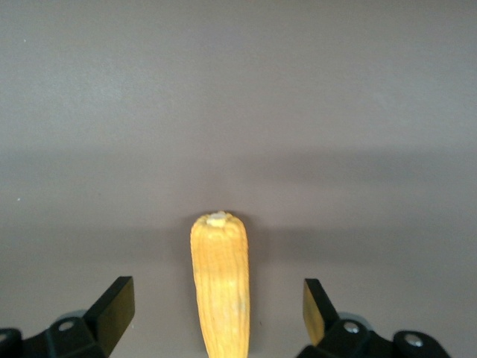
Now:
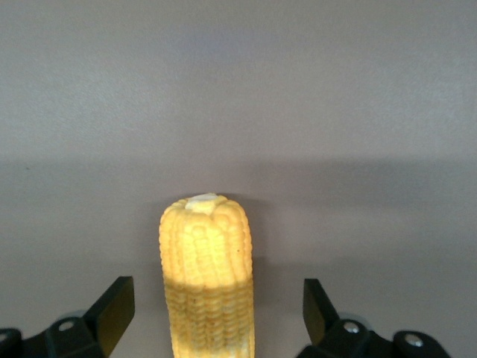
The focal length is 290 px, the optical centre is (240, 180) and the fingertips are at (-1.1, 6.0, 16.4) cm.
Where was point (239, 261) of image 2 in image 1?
[241, 265]
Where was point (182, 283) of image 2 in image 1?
[207, 284]
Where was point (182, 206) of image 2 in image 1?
[204, 221]
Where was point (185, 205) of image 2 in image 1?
[206, 221]
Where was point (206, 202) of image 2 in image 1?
[220, 219]
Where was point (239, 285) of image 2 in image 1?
[241, 286]
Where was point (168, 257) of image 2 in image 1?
[197, 259]
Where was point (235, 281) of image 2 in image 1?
[239, 283]
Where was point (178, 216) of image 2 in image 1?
[203, 229]
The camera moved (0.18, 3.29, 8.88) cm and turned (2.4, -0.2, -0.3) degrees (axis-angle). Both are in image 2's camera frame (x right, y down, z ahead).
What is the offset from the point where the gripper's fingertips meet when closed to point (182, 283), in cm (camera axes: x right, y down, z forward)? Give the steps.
Match in image 1: (207, 284)
Lens distortion: small
Corrected for the turn = (207, 284) rotated by (-2.4, 0.2, 0.3) degrees = (207, 298)
Parallax in x = 207 − 182 = 25 px
Pixels from centre = 207 − 240 = -33 px
Depth = (focal length × move right − pixels from centre × move ahead) ÷ parallax = (290 × 0.18 − (-33) × 8.88) ÷ 25 = (52.2 − (-293.04)) ÷ 25 = 345.24 ÷ 25 = 13.8 cm
Right of the camera = (x − centre x) × depth ÷ focal length = (182 − 240) × 13.8 ÷ 290 = -2.8 cm
Down from the camera = (y − centre y) × depth ÷ focal length = (283 − 180) × 13.8 ÷ 290 = 4.9 cm
Offset = (right, down, depth) − fingertips = (-2.8, 4.9, 13.8) − (-1.1, 6.0, 16.4) = (-1.7, -1.1, -2.6) cm
If I closed now, would that point be between the fingertips? maybe
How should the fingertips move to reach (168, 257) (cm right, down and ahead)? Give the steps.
Match in image 1: (197, 259)
Lens distortion: small
Corrected for the turn = (197, 259) rotated by (-2.4, 0.2, 0.3) degrees = (197, 272)
Parallax in x = 197 − 168 = 29 px
Pixels from centre = 197 − 240 = -43 px
Depth = (focal length × move right − pixels from centre × move ahead) ÷ parallax = (290 × 0.18 − (-43) × 8.88) ÷ 29 = (52.2 − (-381.84)) ÷ 29 = 434.04 ÷ 29 = 15.0 cm
Right of the camera = (x − centre x) × depth ÷ focal length = (168 − 240) × 15.0 ÷ 290 = -3.7 cm
Down from the camera = (y − centre y) × depth ÷ focal length = (257 − 180) × 15.0 ÷ 290 = 4.0 cm
Offset = (right, down, depth) − fingertips = (-3.7, 4.0, 15.0) − (-1.1, 6.0, 16.4) = (-2.6, -2.0, -1.4) cm
If I closed now, would that point be between the fingertips? no
